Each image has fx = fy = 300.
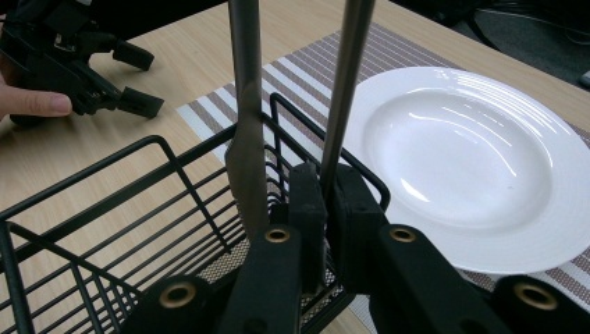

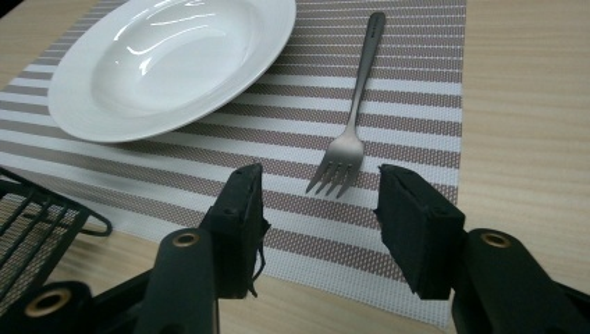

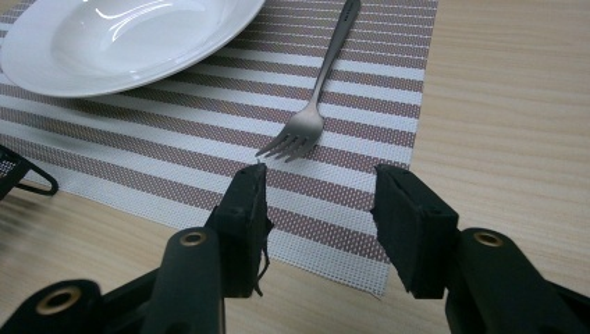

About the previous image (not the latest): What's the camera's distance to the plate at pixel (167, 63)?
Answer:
about 27.6 cm
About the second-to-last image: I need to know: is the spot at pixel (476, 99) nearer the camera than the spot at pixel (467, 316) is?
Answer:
no
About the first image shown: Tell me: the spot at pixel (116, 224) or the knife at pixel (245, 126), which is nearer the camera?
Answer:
the knife at pixel (245, 126)
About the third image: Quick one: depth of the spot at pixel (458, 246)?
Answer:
about 6.8 cm
